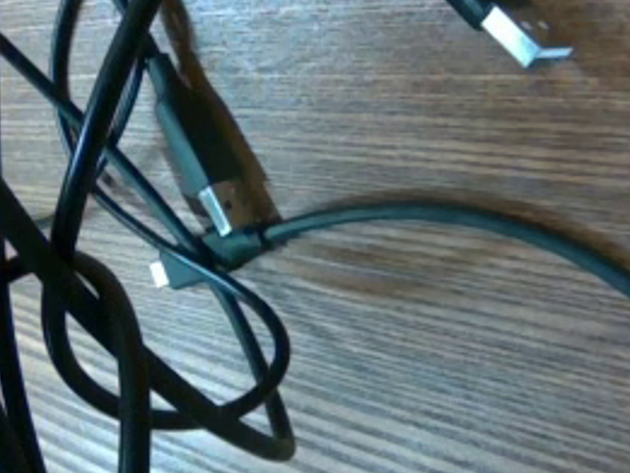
**Question:** Camera-to-point at (512, 206) range?
(A) 0.17 m (B) 0.37 m
**Answer:** (A)

**Question:** Would you say the point at (295, 471) sits under 0.1 m away from the camera?
(A) Yes (B) No
**Answer:** (B)

**Question:** What's the depth to the point at (423, 259)?
(A) 0.18 m (B) 0.09 m (C) 0.36 m (D) 0.71 m
**Answer:** (A)

**Question:** I'm wondering how far the point at (512, 206) is from the point at (423, 259). Round it.
**Answer:** 0.02 m

**Question:** Range to the point at (512, 394)?
(A) 0.35 m (B) 0.18 m (C) 0.09 m
**Answer:** (B)

**Question:** Say the depth of the point at (334, 182).
(A) 0.33 m (B) 0.11 m (C) 0.19 m
**Answer:** (C)

